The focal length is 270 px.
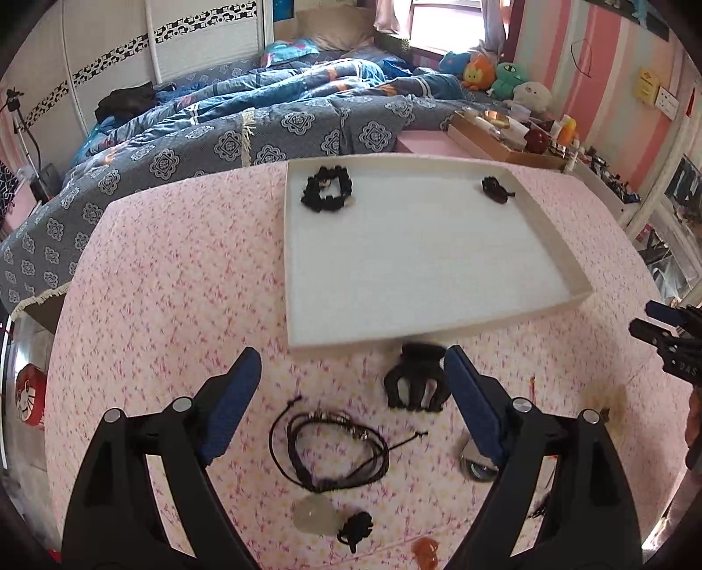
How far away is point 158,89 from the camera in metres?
1.294

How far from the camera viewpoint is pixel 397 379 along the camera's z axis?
0.571ft

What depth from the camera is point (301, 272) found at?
246 mm

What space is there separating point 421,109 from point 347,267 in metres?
0.618

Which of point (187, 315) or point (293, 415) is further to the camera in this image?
point (187, 315)

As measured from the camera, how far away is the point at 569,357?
205mm

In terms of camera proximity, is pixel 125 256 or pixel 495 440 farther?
pixel 125 256

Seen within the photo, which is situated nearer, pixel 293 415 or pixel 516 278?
pixel 293 415

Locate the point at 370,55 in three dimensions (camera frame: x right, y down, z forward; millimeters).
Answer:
(147, -1635, 1468)

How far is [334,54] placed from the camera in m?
1.576

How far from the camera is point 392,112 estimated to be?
0.601 meters

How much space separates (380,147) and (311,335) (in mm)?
575

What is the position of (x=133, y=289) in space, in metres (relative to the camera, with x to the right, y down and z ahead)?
(-0.235, 0.010, 0.223)

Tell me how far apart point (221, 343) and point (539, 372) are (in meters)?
0.284

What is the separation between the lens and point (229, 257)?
10.01 inches

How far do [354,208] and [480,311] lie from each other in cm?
17.6

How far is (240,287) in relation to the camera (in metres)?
0.234

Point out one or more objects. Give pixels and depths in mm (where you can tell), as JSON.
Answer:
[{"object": "black scrunchie", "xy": [327, 190], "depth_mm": 313}, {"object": "coiled black cord necklace", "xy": [333, 454]}, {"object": "white tray", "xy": [438, 327]}]
